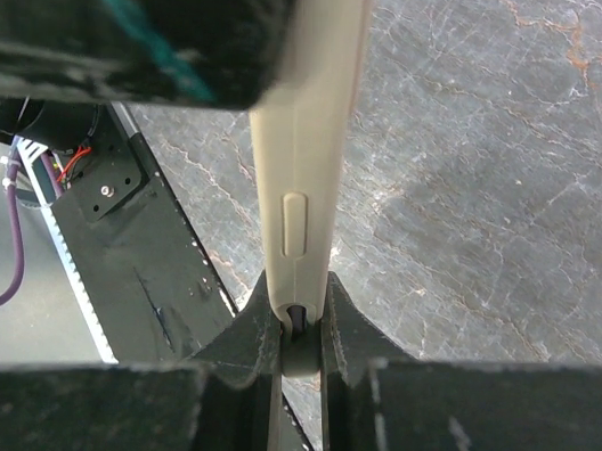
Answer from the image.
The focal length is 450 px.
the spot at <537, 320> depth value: 27 centimeters
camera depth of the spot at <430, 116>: 32 centimeters
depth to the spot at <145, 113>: 41 centimeters
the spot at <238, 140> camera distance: 37 centimeters
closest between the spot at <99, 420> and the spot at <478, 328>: The spot at <99, 420>
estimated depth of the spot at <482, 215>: 29 centimeters
